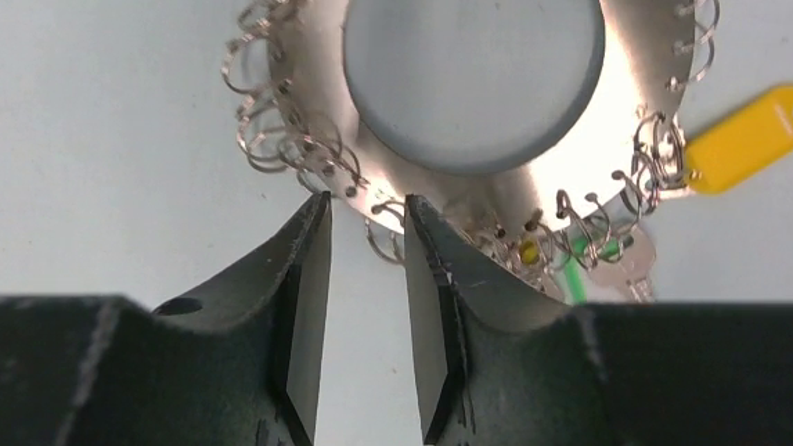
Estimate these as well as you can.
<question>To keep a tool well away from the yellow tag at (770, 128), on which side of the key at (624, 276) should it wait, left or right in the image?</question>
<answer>Left.</answer>
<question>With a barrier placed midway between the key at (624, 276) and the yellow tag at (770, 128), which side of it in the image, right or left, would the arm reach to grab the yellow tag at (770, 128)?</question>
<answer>Right.</answer>
